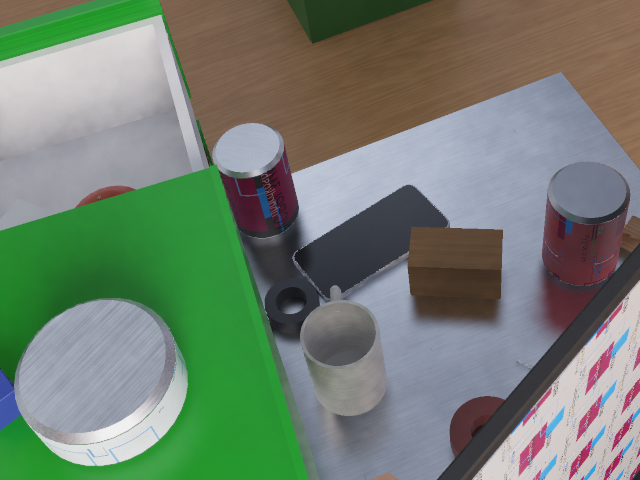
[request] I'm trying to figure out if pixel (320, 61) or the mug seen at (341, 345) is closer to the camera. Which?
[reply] The mug seen at (341, 345)
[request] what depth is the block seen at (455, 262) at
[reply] 36.8 inches
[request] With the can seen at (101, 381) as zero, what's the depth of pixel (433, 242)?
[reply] 18.2 inches
